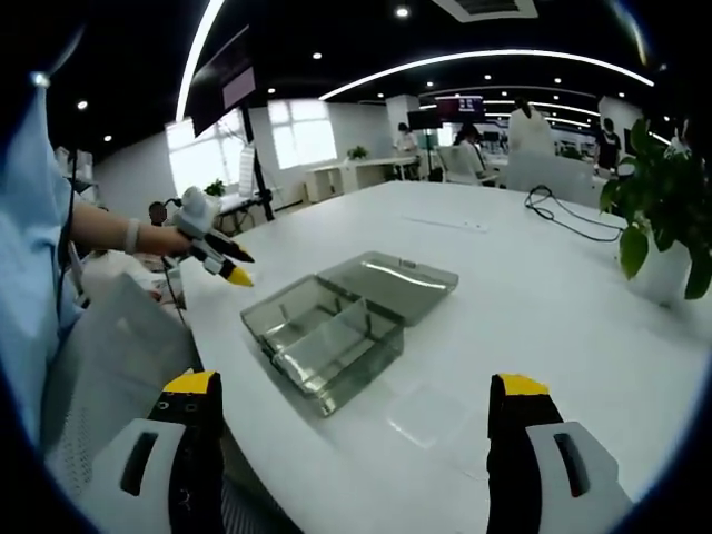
Question: What's the distance between the spot at pixel 184,353 and the spot at pixel 493,197, in centimeters? Leave out the unit.
Answer: 100.7

Question: How far is the spot at pixel 364,323 from the spot at pixel 187,200, in centimeters? Leave out the unit.
Answer: 32.4

Question: Need the farther of the spot at pixel 547,328 and the spot at pixel 421,165 from the camera.
Answer: spot at pixel 421,165

Question: what is distance of the spot at pixel 187,200 to the camera
(Unit: centimeters) Leave out the unit.
Answer: 28.8

Question: How far away from the viewer does the spot at pixel 364,323 sit, in centimeters? Leave out the unit.
Answer: 25.8

Question: Please report the distance between the lens and the spot at pixel 460,107. (Unit: centimeters) Leave out the unit.
Answer: 200.1

